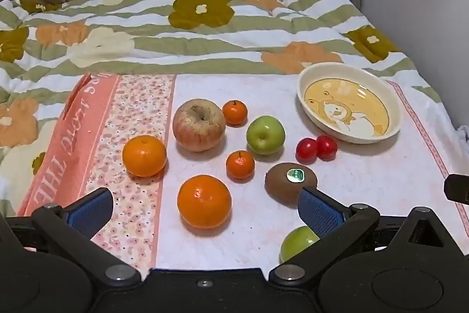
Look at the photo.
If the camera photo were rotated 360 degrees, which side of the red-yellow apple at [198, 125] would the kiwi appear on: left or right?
Right
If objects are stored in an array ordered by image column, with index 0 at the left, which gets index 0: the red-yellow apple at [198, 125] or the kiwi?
The red-yellow apple
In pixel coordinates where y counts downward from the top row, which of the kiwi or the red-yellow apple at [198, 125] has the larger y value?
The kiwi
